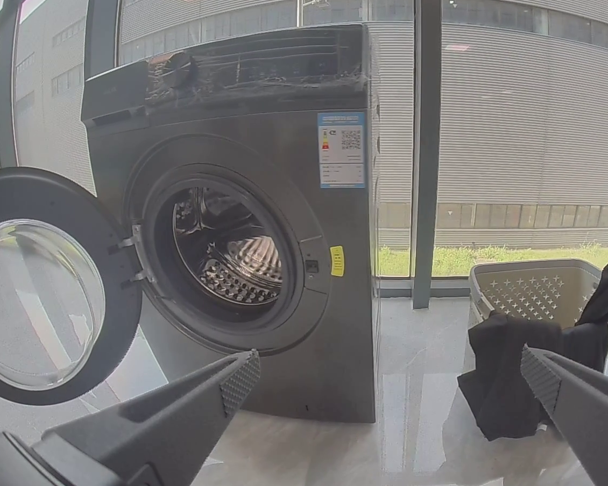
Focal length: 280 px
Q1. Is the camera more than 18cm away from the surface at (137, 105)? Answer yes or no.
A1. yes

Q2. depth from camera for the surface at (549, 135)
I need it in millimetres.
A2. Estimated at 715mm.

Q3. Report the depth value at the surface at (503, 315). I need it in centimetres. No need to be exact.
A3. About 41cm from the camera.

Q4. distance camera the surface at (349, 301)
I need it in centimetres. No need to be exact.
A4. That's 48cm.

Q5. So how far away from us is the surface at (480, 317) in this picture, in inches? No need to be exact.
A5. Approximately 20in.

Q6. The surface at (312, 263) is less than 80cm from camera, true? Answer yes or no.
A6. yes

